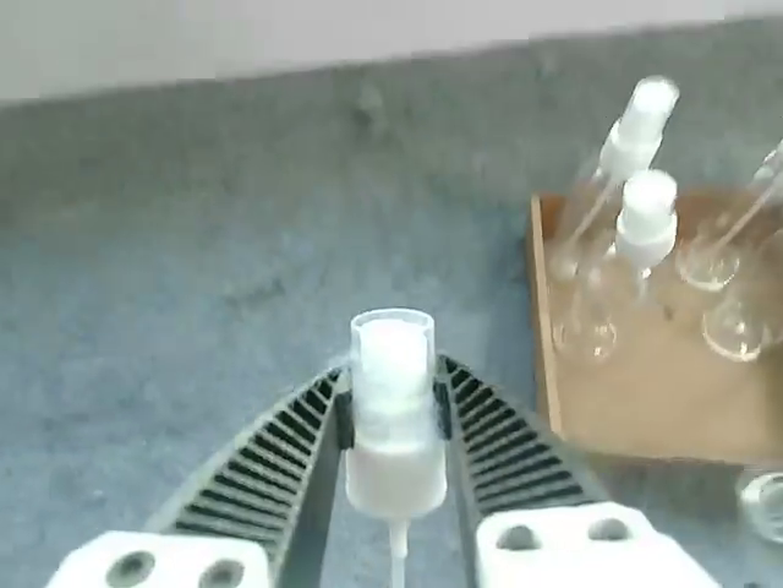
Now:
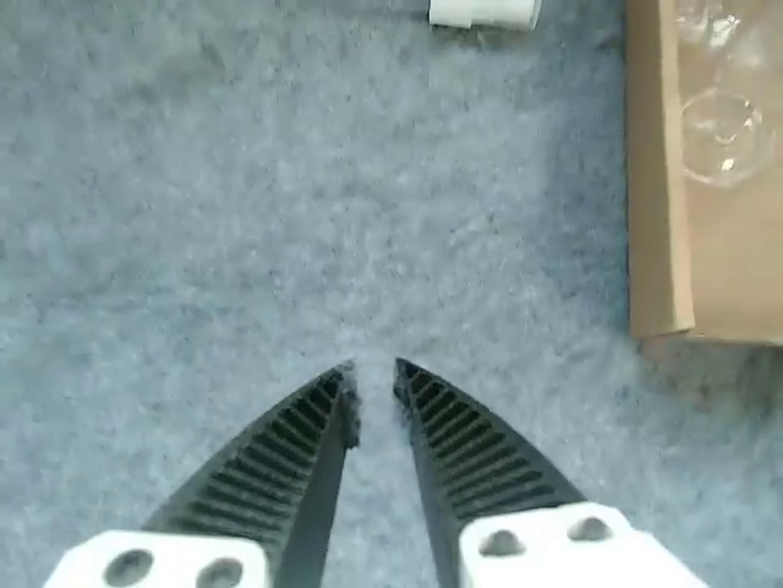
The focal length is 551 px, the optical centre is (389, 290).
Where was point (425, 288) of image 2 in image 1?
hidden
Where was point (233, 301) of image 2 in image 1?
hidden
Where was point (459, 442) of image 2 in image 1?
on the gripper
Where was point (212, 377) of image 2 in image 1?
hidden
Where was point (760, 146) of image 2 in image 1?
[614, 338]
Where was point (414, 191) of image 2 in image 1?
hidden
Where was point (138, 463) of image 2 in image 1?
hidden
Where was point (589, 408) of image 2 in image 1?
hidden
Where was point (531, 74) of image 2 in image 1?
[472, 293]
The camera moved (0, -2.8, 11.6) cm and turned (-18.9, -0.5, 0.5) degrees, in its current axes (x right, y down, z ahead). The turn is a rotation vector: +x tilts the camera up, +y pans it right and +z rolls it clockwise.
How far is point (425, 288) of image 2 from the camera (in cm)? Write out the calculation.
Match in image 1: hidden, so can't triangulate
Depth by eye ≈ 21.0 cm
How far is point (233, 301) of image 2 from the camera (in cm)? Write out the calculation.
Match in image 1: hidden, so can't triangulate
Depth by eye ≈ 21.8 cm
